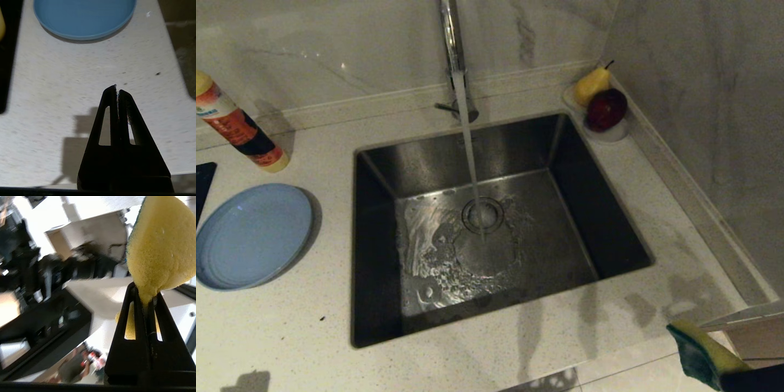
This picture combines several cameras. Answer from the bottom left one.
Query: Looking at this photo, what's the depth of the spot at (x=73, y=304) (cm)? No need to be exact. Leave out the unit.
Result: 28
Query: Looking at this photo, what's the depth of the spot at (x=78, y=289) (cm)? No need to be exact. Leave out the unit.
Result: 31
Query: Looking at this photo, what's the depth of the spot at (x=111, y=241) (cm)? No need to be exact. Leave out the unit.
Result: 220
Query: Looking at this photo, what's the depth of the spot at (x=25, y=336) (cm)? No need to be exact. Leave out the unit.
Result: 30
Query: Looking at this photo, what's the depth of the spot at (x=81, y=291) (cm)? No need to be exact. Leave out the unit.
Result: 31
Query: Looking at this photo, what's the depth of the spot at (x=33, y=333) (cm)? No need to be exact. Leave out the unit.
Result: 31
